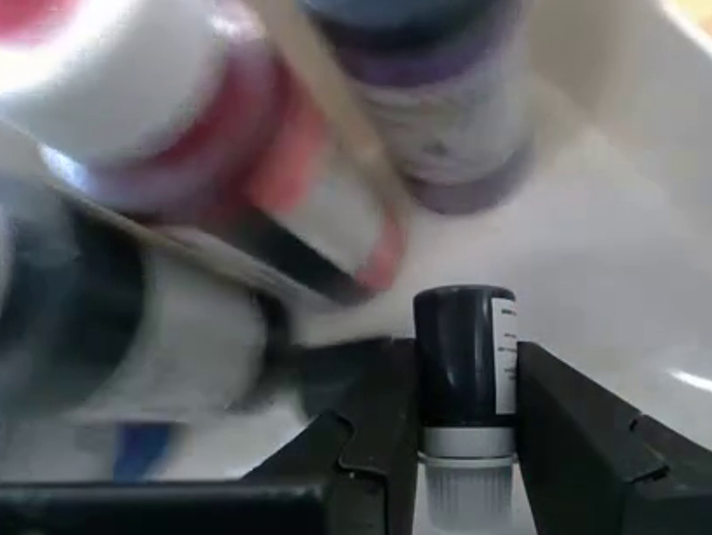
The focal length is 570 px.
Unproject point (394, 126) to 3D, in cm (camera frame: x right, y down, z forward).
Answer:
(0.7, -2.6, 10.4)

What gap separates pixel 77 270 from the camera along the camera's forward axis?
7.9 centimetres

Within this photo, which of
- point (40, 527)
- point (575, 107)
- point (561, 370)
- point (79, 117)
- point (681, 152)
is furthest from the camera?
point (575, 107)

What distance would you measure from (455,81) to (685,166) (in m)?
0.063

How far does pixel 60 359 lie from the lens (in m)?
0.082

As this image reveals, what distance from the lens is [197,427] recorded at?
151 mm

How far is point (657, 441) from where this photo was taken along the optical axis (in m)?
0.064

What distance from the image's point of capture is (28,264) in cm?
7.4

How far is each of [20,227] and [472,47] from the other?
0.214ft

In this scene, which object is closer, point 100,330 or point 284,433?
point 100,330

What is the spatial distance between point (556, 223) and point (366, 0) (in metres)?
0.081

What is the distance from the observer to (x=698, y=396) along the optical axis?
0.117m

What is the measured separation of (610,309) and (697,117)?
0.046 metres

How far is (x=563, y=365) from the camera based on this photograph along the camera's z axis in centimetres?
9.0

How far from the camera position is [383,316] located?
0.470 feet

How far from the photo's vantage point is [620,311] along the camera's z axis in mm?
127

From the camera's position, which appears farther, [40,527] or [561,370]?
[561,370]

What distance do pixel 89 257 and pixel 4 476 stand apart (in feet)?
0.165

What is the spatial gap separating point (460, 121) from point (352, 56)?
25 mm

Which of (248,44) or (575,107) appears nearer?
(248,44)

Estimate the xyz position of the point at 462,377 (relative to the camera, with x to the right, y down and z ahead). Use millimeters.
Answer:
(17, 18, 90)

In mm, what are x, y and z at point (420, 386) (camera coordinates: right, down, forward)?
(11, 20, 95)

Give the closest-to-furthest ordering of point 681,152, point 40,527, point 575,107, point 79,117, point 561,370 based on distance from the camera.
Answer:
point 40,527
point 79,117
point 561,370
point 681,152
point 575,107
